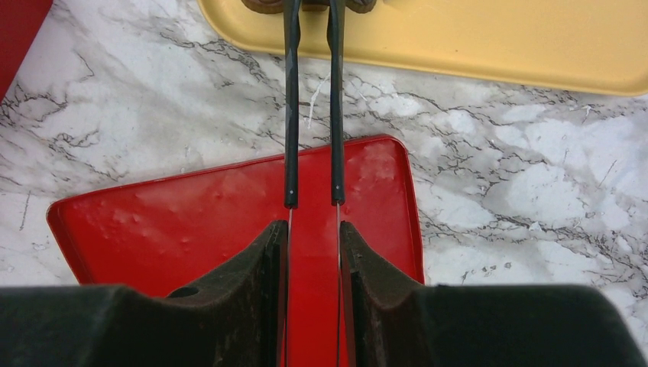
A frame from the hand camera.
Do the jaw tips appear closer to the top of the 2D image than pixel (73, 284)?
yes

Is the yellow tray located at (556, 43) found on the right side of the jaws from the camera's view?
yes

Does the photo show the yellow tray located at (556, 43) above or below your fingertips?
above

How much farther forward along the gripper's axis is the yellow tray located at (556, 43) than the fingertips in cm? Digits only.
12.5

